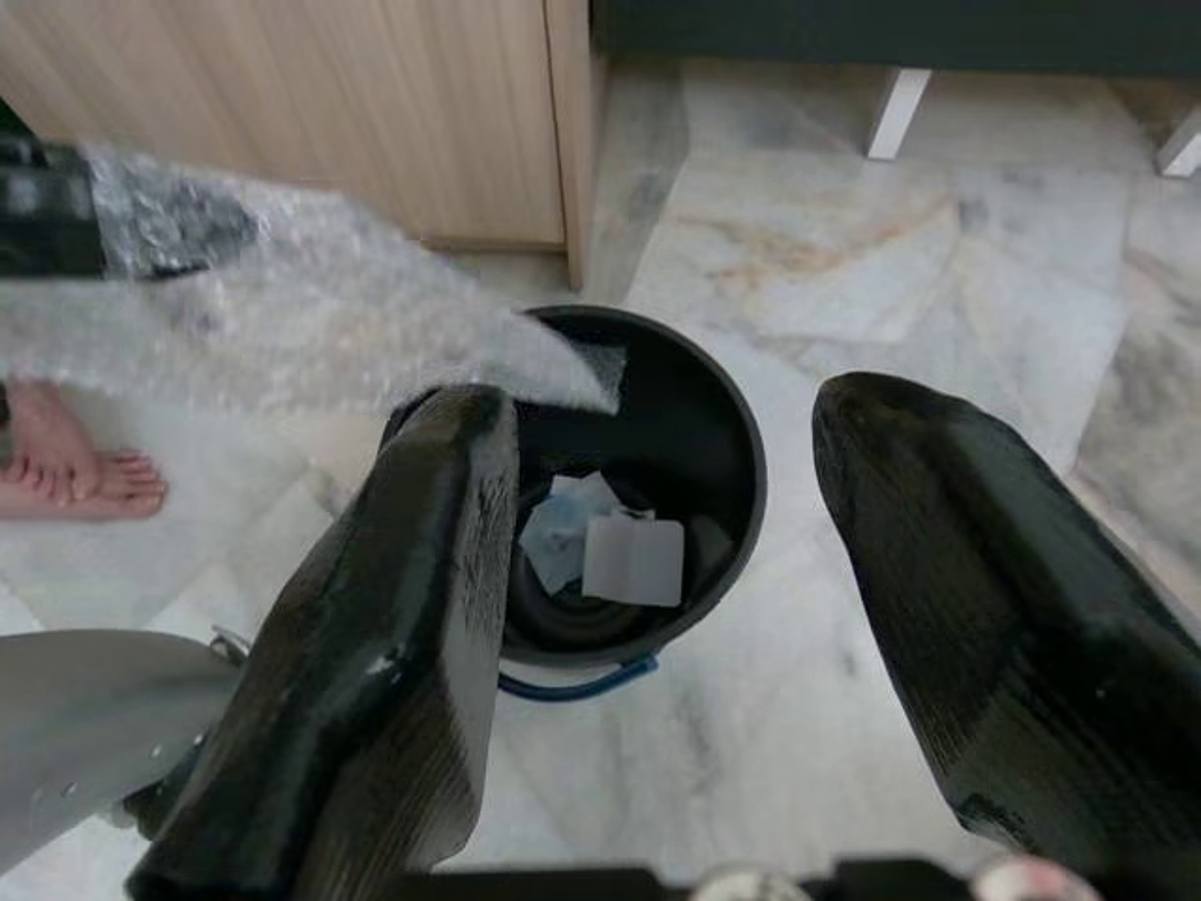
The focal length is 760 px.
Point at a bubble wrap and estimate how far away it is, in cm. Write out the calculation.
Location: (378, 323)
Endpoints: (296, 408), (333, 193)
Size in the image = √((333 - 296)² + (408 - 193)²) = 218 px
Real size ≈ 9.0 cm
Depth = focal length · real size / size in the image = 760 · 9.0 / 218 = 31.4 cm
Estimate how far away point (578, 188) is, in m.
0.815
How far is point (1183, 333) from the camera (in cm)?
91.8
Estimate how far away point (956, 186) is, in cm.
102.0
